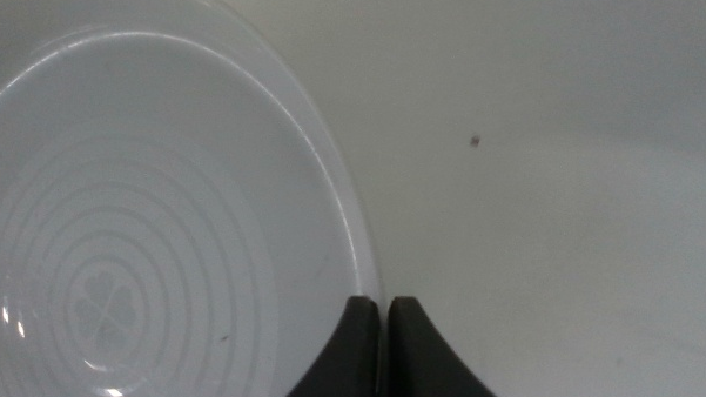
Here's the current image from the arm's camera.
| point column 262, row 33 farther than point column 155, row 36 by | 6.4 cm. |
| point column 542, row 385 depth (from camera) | 18.6 cm. |
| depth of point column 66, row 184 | 16.2 cm. |
